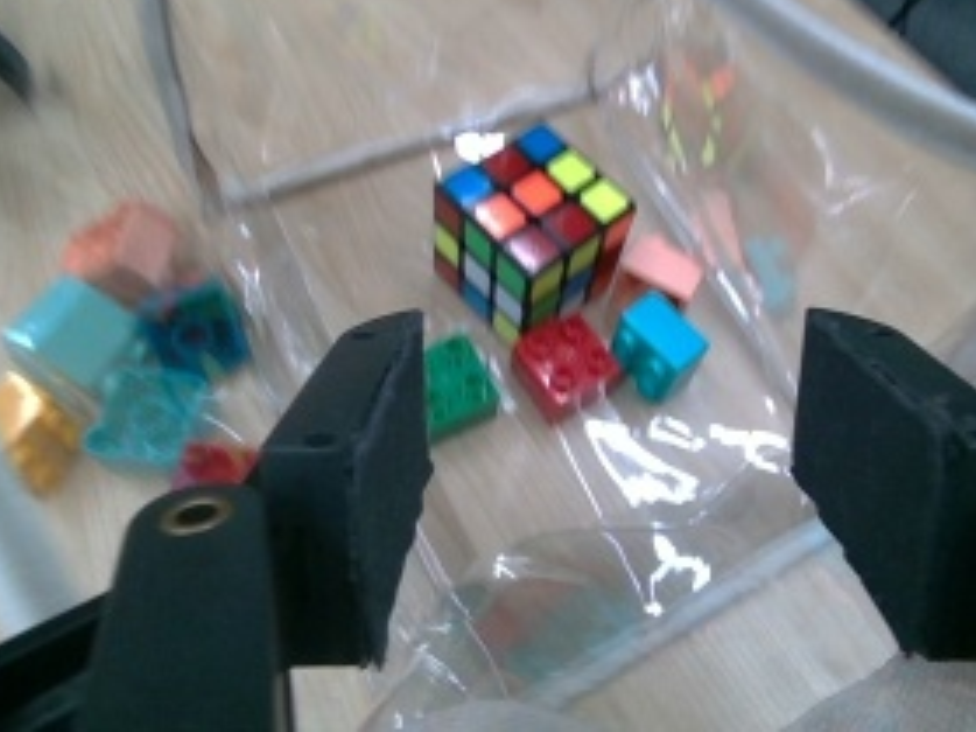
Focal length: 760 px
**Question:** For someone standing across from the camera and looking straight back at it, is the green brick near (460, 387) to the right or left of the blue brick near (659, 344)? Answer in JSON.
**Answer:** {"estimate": "right"}

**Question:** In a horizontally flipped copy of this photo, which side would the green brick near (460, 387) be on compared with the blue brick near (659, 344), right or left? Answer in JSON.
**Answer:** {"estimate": "right"}

